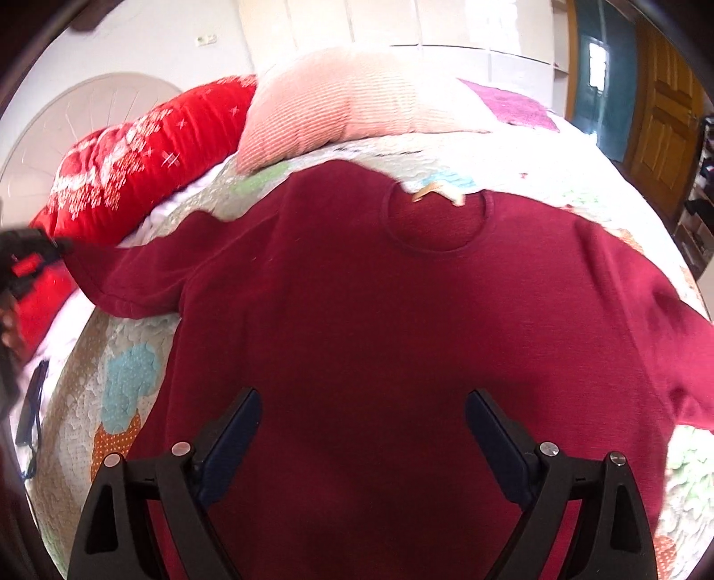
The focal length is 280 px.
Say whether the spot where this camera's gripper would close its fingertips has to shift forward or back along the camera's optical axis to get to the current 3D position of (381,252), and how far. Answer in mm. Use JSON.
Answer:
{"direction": "forward", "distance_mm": 61}

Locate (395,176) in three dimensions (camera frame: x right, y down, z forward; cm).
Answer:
(4.1, -15.4, 27.2)

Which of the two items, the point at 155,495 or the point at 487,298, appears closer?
the point at 155,495

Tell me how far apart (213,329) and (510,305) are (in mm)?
183

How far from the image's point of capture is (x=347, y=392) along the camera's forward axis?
132mm

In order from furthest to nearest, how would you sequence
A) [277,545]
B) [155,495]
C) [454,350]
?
[454,350] > [277,545] > [155,495]

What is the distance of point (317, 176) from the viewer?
0.22 m

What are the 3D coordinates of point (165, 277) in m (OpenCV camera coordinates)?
(-0.161, -0.032, 0.187)

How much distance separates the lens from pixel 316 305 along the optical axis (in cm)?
16.2

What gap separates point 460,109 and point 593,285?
0.33 meters

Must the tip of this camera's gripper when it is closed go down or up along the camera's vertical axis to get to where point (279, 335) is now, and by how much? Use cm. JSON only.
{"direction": "up", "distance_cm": 2.6}

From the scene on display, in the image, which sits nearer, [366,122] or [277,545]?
[277,545]

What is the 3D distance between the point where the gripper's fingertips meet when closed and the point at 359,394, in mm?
2

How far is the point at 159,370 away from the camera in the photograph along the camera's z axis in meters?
0.17

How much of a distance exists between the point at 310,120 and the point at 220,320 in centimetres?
30.8

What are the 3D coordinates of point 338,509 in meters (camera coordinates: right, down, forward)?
(-0.009, 0.084, 0.099)

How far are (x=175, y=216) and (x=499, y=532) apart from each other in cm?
48.2

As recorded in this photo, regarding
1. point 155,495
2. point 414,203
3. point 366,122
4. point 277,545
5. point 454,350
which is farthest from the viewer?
point 366,122

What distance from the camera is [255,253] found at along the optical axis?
18.3 centimetres

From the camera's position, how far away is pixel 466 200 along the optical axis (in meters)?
0.22

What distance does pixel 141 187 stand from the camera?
1.068 ft

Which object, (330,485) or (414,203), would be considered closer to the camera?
(330,485)

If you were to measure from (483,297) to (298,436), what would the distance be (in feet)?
0.43

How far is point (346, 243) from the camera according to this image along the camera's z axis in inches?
7.65

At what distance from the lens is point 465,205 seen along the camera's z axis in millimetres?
218

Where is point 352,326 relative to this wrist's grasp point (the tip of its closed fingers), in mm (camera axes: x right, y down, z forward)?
(-5, -31, 25)

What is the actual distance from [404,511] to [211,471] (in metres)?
0.08
